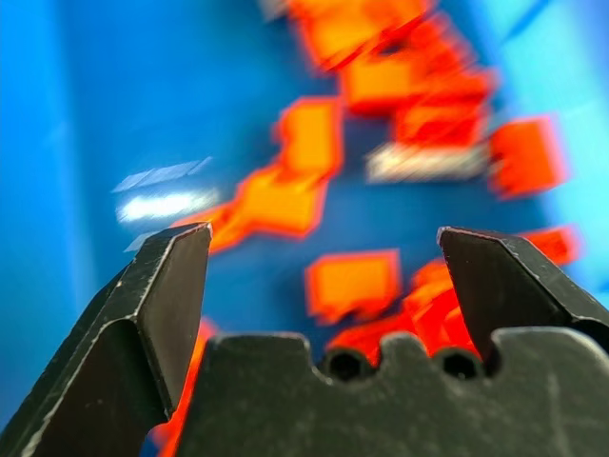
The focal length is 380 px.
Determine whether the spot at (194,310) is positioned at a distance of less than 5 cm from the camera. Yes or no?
No.
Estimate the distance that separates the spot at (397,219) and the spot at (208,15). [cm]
13.3 cm.
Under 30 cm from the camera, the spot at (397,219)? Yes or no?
Yes.
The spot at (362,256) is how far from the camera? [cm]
15.0 cm.
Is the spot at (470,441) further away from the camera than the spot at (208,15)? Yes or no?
No.
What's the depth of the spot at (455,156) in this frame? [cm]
15.3 cm.
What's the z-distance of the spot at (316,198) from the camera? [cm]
14.7 cm.
